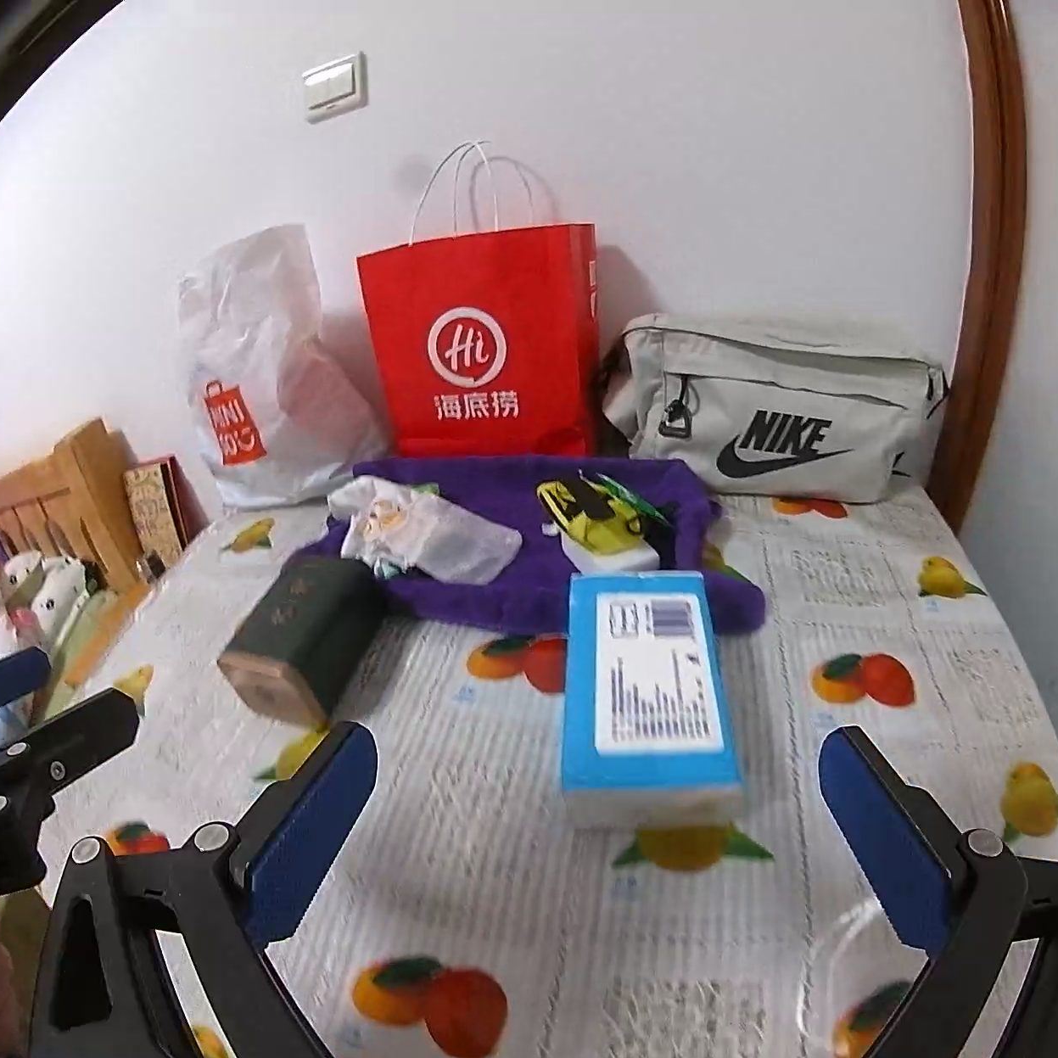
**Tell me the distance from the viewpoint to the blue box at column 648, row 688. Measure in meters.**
Looking through the camera, the blue box at column 648, row 688 is about 0.274 meters away.

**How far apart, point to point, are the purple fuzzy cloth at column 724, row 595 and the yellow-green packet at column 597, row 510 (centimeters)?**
The yellow-green packet at column 597, row 510 lies at a distance from the purple fuzzy cloth at column 724, row 595 of about 11.7 centimeters.

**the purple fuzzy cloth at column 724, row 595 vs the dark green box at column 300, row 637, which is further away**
Measured from the camera, the farther of the purple fuzzy cloth at column 724, row 595 and the dark green box at column 300, row 637 is the purple fuzzy cloth.

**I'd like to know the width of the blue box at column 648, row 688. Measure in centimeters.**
The blue box at column 648, row 688 measures 8.8 centimeters across.

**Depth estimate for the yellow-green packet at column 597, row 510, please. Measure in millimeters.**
Relative to the camera, the yellow-green packet at column 597, row 510 sits at a depth of 402 millimeters.

